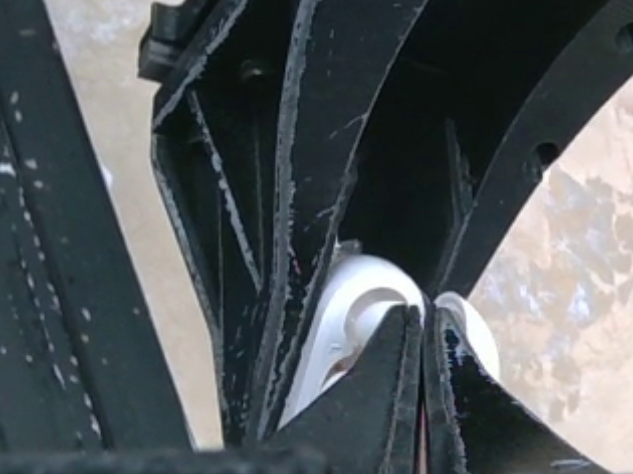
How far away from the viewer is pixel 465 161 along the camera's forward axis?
0.17m

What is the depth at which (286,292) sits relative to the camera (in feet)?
0.51

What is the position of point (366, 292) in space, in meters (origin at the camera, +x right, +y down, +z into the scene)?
(0.010, 0.011, 0.158)

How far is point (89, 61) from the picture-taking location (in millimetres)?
475

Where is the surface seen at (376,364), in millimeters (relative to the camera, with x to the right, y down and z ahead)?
(8, 18, 109)

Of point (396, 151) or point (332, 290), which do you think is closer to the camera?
point (332, 290)

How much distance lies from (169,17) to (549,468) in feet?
0.49

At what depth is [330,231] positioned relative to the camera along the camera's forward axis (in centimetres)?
15.4

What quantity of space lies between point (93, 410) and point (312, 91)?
0.31 meters

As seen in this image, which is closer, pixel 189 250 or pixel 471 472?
pixel 471 472

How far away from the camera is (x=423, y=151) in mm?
177

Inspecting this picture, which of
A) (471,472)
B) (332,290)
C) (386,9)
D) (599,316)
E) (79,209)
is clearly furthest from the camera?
(599,316)

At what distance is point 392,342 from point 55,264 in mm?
347

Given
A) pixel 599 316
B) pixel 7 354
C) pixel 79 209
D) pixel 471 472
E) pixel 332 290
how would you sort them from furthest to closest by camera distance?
pixel 599 316 → pixel 79 209 → pixel 7 354 → pixel 332 290 → pixel 471 472

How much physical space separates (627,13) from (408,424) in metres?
0.09

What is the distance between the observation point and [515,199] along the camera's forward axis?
0.17m

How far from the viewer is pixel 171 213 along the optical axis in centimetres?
19.0

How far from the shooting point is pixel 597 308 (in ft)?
1.56

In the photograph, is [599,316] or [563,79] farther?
[599,316]

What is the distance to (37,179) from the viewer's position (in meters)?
0.45

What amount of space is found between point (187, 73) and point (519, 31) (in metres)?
0.07

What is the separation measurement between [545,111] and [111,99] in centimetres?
35.5

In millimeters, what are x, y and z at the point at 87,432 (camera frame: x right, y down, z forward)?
(-110, 96, 405)
